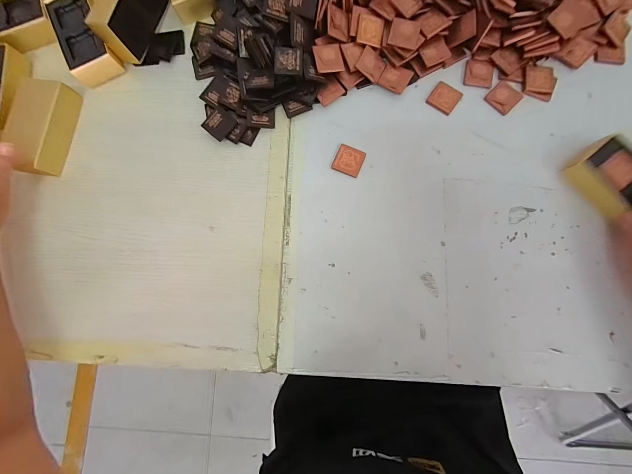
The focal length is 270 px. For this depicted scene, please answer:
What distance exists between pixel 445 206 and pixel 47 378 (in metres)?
1.449

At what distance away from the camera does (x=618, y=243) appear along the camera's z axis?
29.3 cm

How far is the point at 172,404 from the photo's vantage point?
1.060 m

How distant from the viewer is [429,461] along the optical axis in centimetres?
28.2

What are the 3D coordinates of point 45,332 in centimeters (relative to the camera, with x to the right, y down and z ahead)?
(-32.3, 11.4, 32.6)

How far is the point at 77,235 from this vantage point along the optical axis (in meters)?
0.337

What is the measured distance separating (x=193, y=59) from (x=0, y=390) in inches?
16.48

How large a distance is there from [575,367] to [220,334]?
15.42 inches

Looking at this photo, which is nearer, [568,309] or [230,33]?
[568,309]

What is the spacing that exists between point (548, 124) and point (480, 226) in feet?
0.526

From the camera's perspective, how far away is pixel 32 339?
0.322 m

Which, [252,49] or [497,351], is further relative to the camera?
[252,49]

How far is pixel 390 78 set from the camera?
0.341m

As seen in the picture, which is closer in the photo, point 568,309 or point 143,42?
point 568,309

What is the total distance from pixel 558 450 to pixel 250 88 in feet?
4.636

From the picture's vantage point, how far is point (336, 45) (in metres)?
0.330

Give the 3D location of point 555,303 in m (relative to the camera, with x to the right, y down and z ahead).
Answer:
(0.268, 0.075, 0.305)

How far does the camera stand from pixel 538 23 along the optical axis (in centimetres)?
32.7

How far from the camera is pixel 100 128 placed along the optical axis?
1.164 ft

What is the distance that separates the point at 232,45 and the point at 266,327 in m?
0.342

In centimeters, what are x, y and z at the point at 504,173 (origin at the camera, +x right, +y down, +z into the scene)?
(22.8, -7.6, 33.0)
